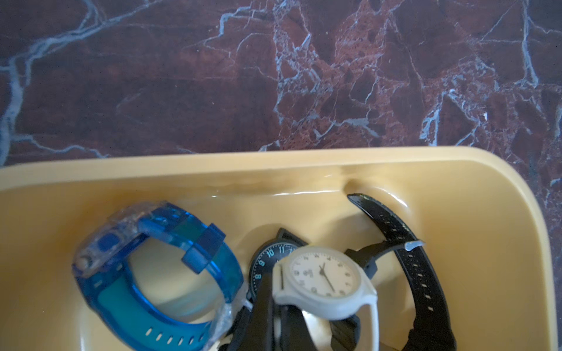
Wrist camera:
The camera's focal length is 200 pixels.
Pick whichever of the black watch at (x=430, y=337) and the blue watch at (x=141, y=325) is closer to the fingertips.
the blue watch

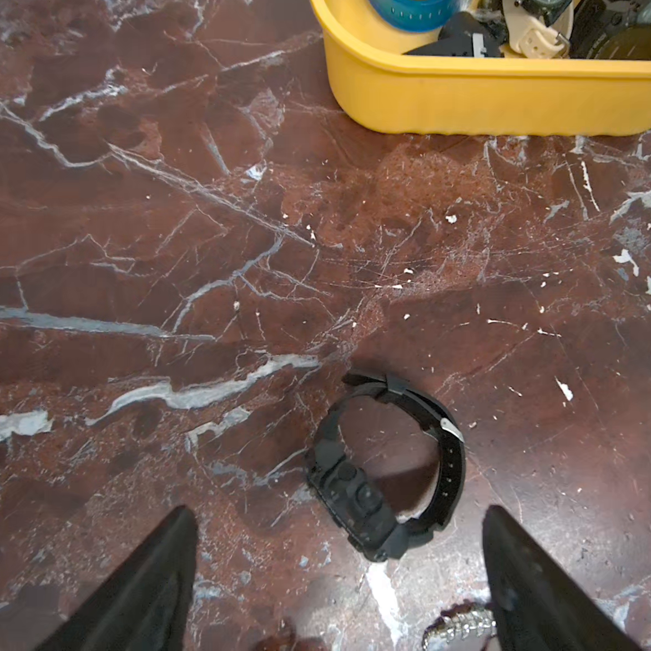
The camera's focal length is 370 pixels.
Pick whichever of the yellow storage box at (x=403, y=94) and the black-strapped watch at (x=380, y=536) is closer to the fingertips.
the black-strapped watch

